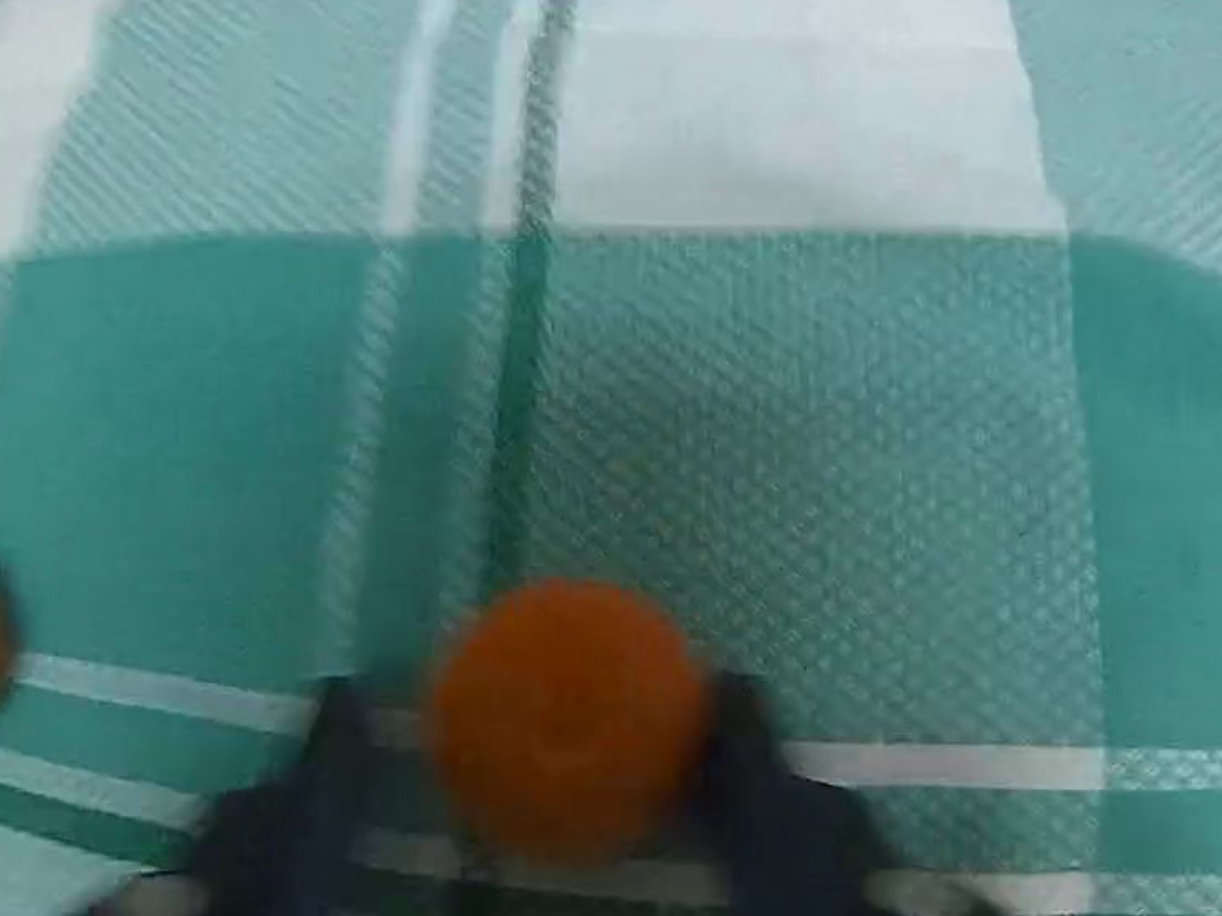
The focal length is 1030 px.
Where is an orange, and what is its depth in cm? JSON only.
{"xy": [564, 728], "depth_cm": 10.7}
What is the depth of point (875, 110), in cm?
14.9
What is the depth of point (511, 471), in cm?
14.2
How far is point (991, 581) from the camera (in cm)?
12.3
